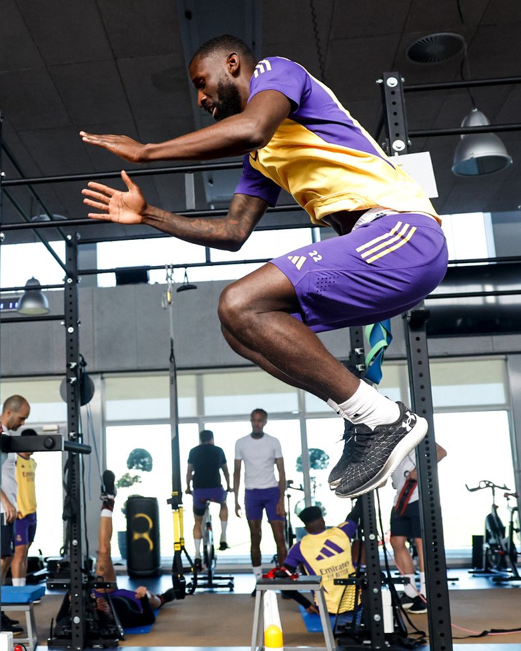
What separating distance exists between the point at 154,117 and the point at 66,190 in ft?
6.15

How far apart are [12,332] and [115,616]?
5809mm

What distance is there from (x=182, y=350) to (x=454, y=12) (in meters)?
5.31

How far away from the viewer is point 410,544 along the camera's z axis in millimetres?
7190

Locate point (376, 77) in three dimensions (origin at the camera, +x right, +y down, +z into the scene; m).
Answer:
(0.95, -2.03, 5.82)

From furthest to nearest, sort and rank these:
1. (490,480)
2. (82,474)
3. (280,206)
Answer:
(490,480) → (82,474) → (280,206)

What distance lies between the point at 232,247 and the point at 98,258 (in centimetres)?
822

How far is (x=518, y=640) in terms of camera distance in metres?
3.94

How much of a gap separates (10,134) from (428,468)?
5.43m

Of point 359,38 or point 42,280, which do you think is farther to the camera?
point 42,280

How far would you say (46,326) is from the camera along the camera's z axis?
9371mm

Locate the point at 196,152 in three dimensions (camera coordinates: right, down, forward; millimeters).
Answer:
(-130, -353, 1462)

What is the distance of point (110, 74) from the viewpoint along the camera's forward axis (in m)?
5.73

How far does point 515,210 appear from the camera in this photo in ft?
30.8

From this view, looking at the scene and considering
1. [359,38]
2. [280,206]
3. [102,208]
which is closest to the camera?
[102,208]

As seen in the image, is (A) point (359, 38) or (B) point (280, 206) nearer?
(B) point (280, 206)

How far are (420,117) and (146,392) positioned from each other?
4.90m

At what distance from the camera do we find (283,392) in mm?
9151

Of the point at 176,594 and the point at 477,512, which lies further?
the point at 477,512

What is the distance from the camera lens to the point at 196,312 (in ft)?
30.2

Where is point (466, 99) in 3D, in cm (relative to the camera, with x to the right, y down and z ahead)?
(181, -198, 619)

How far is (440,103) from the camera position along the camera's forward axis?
6.26 meters

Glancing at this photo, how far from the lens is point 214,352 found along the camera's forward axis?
908cm
